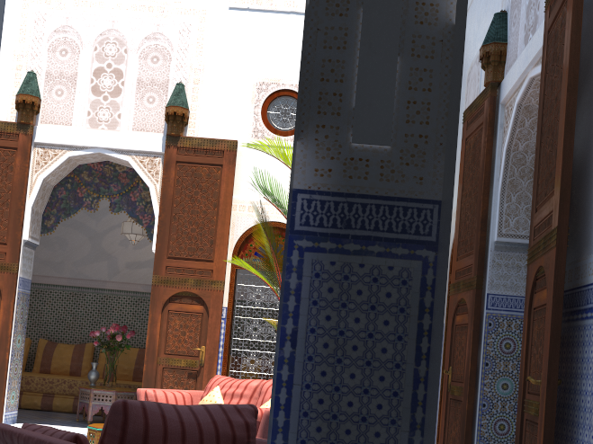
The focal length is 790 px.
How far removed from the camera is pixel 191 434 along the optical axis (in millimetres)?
2337

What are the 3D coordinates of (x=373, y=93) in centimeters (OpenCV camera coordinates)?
(16, -27, 170)

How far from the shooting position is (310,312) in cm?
163

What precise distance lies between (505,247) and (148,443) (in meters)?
2.82

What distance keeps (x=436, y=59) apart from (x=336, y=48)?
21 cm

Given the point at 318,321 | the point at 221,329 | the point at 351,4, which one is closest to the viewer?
the point at 318,321

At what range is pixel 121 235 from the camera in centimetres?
872

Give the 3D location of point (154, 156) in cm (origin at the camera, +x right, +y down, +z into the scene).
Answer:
(-115, -52, 647)

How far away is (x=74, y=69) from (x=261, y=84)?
153cm

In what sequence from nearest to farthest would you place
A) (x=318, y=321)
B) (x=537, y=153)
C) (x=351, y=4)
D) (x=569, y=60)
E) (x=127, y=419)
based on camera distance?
(x=318, y=321) < (x=351, y=4) < (x=127, y=419) < (x=569, y=60) < (x=537, y=153)

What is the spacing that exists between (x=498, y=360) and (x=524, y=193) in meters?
0.96

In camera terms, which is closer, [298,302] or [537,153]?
[298,302]

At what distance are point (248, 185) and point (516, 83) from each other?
8.73 ft

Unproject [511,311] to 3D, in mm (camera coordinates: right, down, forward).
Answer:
(1221, 508, 4440)

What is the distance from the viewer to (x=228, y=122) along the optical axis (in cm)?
651

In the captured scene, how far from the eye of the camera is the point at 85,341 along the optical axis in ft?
28.0

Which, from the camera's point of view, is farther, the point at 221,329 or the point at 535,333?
the point at 221,329

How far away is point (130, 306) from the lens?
857 cm

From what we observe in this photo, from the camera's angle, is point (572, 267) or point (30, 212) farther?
point (30, 212)

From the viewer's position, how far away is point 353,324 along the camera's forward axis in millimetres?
1620

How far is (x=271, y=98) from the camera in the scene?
21.5 ft

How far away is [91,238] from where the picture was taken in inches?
343

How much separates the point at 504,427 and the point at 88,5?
472 cm
